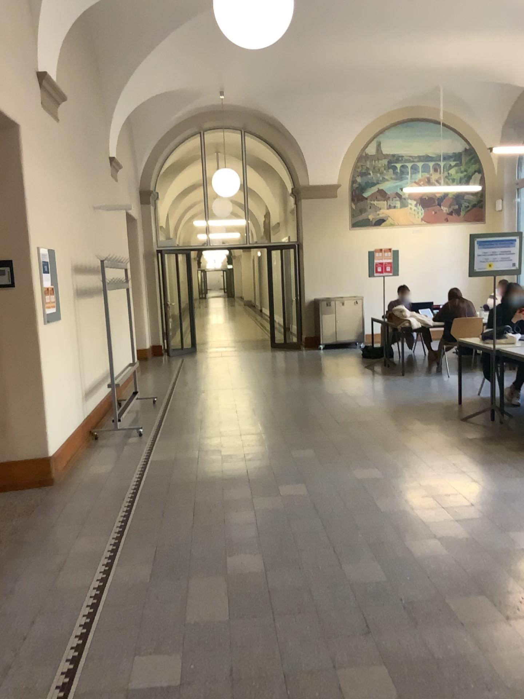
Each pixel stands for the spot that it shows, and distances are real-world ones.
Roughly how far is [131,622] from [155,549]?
69 cm

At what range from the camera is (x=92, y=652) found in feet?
7.93

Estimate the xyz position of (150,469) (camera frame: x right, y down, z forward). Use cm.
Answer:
(-88, 101, 461)

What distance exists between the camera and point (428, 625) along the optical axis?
8.18 feet

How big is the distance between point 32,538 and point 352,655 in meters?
2.10

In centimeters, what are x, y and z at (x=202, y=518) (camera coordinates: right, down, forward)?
(-37, 111, 367)

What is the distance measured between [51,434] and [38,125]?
8.40ft

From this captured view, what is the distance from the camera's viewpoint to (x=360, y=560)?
3.06 m

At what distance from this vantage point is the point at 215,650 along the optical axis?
7.85ft

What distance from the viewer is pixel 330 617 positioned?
258cm

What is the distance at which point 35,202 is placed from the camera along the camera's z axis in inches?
184

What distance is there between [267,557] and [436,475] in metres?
1.66

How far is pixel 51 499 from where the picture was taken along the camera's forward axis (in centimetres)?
409

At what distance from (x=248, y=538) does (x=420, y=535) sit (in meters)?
0.98

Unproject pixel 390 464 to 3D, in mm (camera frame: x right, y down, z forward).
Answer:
(1000, 946, 4500)

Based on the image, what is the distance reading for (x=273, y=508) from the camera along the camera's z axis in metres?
3.79

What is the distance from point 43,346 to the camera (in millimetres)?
4578

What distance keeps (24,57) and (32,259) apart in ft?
4.87
